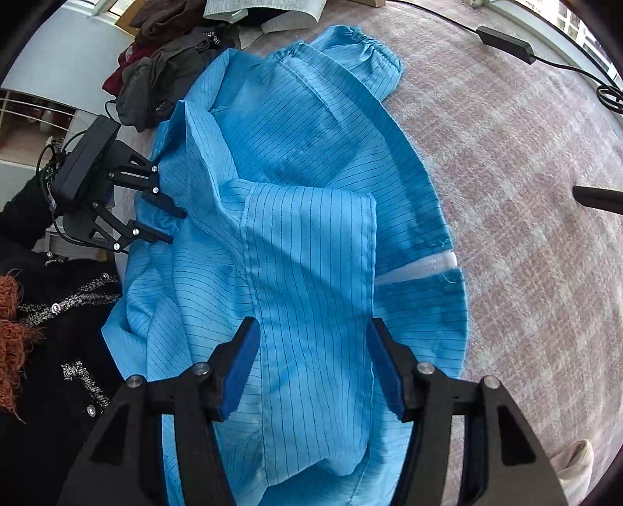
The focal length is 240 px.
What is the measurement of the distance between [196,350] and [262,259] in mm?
73

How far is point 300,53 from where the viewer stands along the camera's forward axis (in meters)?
0.15

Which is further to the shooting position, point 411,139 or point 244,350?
point 411,139

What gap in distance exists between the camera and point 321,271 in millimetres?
125

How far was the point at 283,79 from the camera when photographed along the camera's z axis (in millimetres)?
156

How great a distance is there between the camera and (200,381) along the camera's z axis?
0.217 feet

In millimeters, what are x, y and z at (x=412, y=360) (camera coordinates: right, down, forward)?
(38, 38, 79)

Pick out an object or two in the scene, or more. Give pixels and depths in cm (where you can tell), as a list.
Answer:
- tripod leg (599, 196)
- elastic cuff (369, 50)
- adapter (505, 43)
- cream garment (572, 462)
- blue pinstriped garment (304, 240): 12.5 cm

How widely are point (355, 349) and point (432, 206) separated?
0.298 ft

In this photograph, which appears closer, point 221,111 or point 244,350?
point 244,350

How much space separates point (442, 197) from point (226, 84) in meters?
0.30

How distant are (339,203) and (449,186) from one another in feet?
0.27

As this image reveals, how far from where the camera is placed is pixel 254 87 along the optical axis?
0.18 metres

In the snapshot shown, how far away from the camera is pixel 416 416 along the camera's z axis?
0.189 ft

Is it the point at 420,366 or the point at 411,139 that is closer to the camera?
the point at 420,366

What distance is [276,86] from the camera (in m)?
0.16

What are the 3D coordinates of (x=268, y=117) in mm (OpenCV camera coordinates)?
(-36, -115, 169)

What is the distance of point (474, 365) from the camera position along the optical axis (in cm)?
12.1
